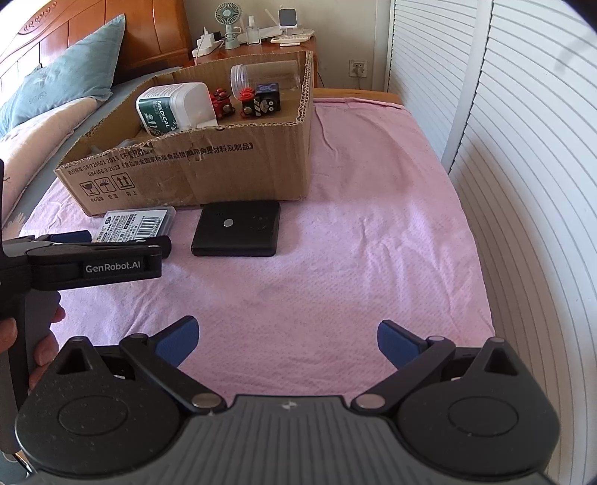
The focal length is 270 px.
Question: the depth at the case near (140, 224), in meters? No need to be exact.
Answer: Its depth is about 0.23 meters.

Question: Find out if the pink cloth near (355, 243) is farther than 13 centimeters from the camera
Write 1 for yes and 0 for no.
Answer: 1

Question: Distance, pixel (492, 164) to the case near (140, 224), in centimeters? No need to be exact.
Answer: They're about 53 centimeters apart.

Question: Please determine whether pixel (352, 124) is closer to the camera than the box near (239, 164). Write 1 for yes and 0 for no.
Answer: 0

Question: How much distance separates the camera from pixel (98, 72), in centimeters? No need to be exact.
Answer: It's roughly 68 centimeters from the lens.

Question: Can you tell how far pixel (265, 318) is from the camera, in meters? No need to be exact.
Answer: Looks like 0.18 meters.

